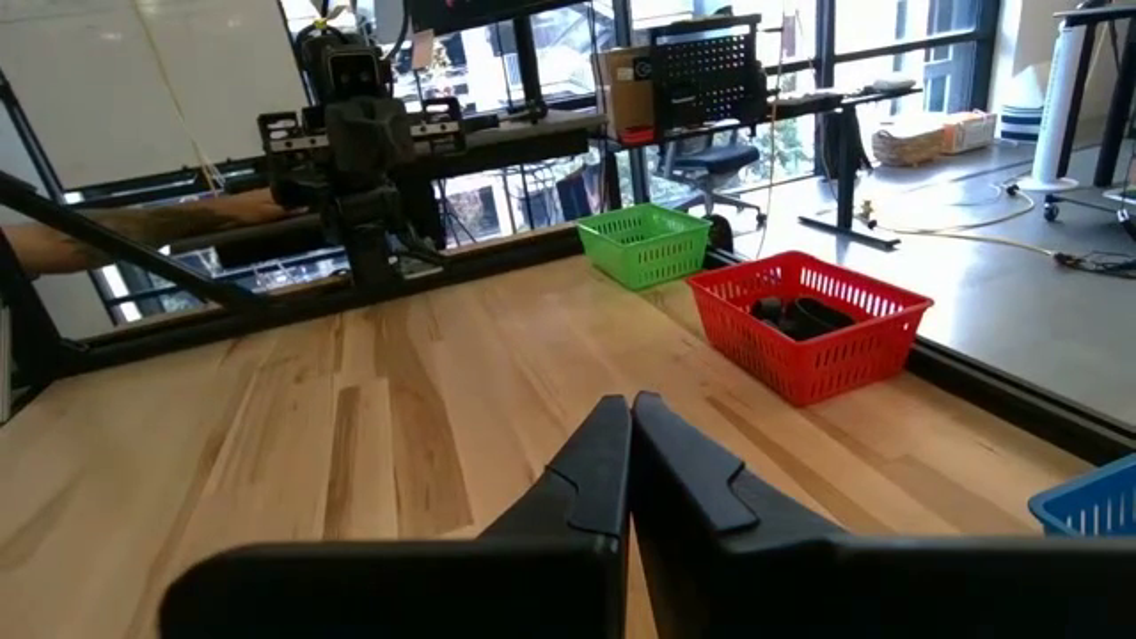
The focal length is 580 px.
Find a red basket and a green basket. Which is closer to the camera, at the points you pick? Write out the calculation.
Red basket: at (813, 370), depth ≈ 37.5 cm
Green basket: at (636, 254), depth ≈ 60.7 cm
Comparison: 37.5 < 60.7
Answer: red basket
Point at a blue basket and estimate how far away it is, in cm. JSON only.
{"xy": [1087, 508], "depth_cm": 22.3}
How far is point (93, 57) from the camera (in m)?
2.471
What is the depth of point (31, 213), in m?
0.558
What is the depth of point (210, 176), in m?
2.580
